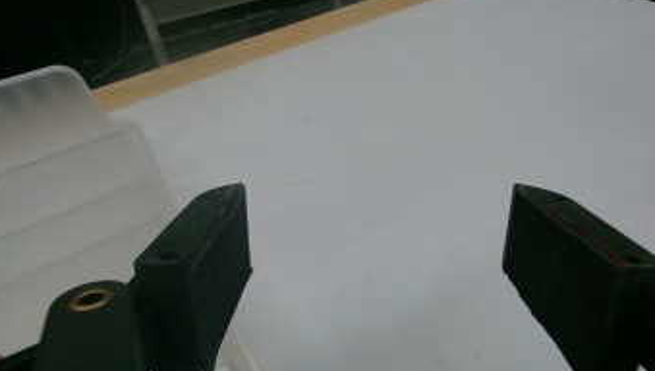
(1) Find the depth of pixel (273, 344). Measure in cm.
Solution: 21.2cm.
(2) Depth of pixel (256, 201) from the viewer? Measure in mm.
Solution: 283mm.
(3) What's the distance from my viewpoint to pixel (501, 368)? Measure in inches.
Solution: 7.6in.
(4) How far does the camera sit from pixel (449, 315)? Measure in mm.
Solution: 215mm.
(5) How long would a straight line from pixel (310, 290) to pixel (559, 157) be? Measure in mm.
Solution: 198mm.
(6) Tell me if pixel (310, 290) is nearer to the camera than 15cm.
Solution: Nope.
